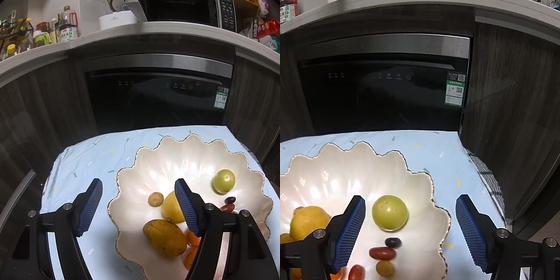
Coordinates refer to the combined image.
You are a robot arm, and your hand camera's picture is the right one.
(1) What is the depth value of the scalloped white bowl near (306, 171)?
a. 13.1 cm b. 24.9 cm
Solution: b.
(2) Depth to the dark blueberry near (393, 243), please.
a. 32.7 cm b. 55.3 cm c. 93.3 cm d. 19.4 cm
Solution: d.
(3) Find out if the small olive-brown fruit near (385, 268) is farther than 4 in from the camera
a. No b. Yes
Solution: b.
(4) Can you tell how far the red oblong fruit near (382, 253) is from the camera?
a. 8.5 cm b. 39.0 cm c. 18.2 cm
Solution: c.
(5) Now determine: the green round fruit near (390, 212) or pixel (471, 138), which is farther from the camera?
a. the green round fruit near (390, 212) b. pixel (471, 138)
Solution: b.
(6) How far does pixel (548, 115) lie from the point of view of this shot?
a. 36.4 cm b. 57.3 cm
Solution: a.
